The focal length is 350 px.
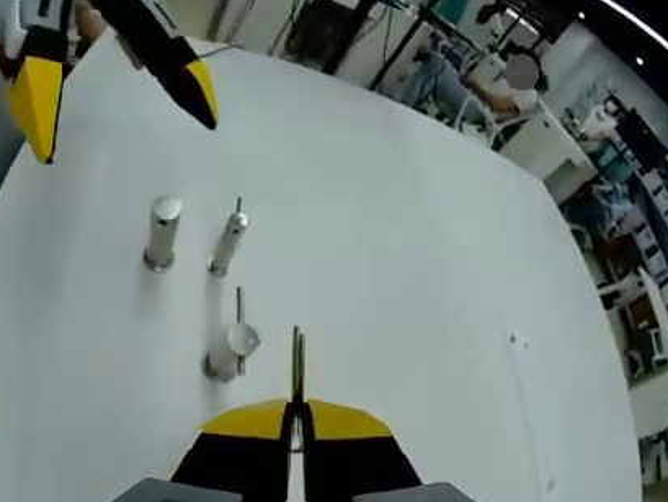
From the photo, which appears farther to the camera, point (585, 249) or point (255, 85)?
point (585, 249)

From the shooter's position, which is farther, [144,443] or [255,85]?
[255,85]

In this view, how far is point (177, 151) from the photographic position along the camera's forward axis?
0.305 meters

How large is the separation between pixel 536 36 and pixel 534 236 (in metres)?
5.589

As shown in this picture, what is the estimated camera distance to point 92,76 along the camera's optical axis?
300 mm

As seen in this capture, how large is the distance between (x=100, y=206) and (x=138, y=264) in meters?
0.064

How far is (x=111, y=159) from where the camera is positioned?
0.261 metres

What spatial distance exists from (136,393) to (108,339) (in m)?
0.041

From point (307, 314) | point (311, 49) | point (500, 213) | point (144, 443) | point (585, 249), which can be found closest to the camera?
point (144, 443)

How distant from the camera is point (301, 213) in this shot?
340 millimetres

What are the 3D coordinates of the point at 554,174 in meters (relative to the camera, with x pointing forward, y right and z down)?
(3.062, 2.364, -0.790)

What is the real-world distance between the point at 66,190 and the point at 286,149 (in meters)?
0.243

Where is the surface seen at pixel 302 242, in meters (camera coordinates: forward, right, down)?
(0.320, -0.029, -0.008)

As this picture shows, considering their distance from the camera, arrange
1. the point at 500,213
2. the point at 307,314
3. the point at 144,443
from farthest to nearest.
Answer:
the point at 500,213 > the point at 307,314 > the point at 144,443

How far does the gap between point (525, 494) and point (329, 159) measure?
0.479 metres

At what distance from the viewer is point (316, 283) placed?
0.302 metres

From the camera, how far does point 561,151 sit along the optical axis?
268.6 cm

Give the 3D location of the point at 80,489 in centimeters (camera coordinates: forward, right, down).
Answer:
(12.7, -14.5, 14.7)

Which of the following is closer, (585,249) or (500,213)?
(500,213)

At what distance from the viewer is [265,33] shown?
1.672 meters

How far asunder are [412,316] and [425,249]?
4.01 inches

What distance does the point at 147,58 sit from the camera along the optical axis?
17.7 centimetres

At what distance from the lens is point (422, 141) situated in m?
0.581
